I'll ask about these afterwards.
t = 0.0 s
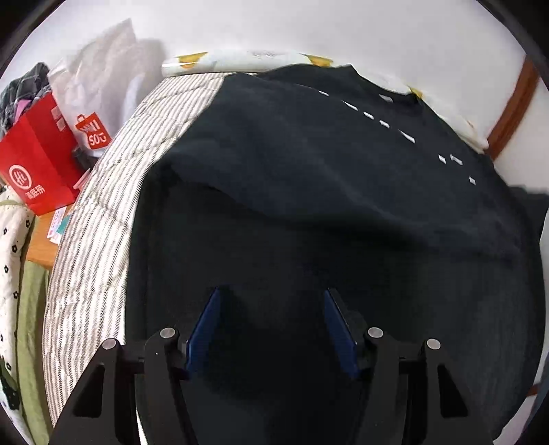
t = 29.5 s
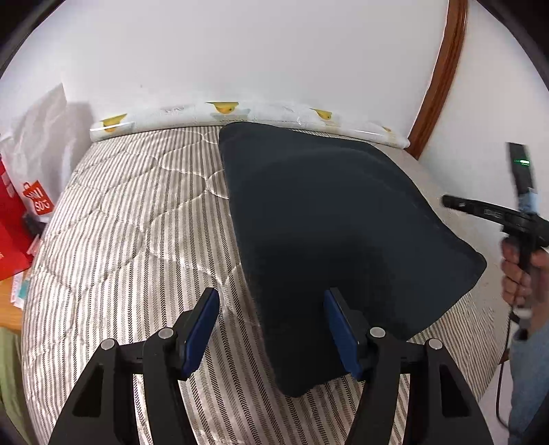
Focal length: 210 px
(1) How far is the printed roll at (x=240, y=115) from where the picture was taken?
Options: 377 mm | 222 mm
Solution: 377 mm
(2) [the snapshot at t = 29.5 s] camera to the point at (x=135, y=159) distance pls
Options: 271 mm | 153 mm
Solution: 271 mm
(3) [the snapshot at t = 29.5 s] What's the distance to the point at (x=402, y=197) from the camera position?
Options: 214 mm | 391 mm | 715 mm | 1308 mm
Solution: 214 mm
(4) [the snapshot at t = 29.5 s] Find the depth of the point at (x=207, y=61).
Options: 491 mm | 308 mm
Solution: 308 mm
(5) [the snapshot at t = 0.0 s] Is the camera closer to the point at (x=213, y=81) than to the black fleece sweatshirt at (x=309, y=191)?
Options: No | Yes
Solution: No
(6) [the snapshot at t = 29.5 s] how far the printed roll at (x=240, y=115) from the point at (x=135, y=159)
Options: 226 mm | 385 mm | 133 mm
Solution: 226 mm
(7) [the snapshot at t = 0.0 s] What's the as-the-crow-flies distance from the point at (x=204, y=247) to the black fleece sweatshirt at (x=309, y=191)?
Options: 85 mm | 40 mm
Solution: 85 mm
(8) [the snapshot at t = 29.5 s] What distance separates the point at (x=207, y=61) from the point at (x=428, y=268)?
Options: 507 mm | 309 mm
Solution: 507 mm
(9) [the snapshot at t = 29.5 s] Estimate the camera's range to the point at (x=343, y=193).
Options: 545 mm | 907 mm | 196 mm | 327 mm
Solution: 196 mm
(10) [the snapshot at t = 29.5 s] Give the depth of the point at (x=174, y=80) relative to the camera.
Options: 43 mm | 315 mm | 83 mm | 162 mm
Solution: 315 mm
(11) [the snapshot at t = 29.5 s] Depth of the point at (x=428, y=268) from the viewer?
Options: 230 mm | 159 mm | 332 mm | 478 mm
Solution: 159 mm
